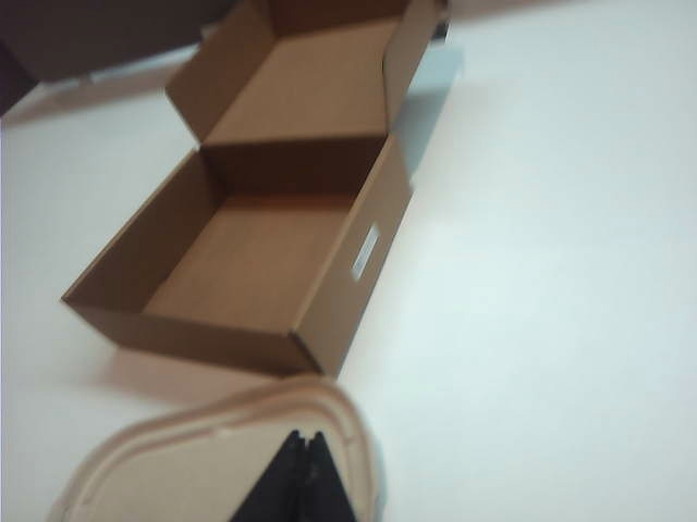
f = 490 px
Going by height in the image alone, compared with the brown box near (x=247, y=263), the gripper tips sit lower.
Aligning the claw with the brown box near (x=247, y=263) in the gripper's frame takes 8.8 centimeters to the left and 14.0 centimeters down.
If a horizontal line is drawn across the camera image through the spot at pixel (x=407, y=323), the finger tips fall below it.
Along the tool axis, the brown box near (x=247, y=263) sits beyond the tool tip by 29.1 centimeters.
